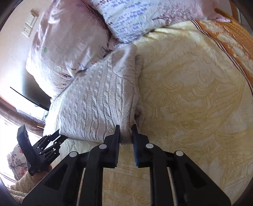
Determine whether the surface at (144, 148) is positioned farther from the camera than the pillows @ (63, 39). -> No.
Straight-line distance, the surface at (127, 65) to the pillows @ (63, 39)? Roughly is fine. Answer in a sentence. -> The actual distance between the surface at (127, 65) and the pillows @ (63, 39) is close to 22 cm.
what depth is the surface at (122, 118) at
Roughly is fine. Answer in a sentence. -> The surface at (122, 118) is at a depth of 11 cm.
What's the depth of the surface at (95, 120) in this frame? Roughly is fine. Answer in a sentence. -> From where the picture was taken, the surface at (95, 120) is about 14 cm away.
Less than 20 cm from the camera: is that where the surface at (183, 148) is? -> Yes.
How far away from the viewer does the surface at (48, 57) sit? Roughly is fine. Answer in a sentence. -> From the viewpoint of this photo, the surface at (48, 57) is 19 cm away.
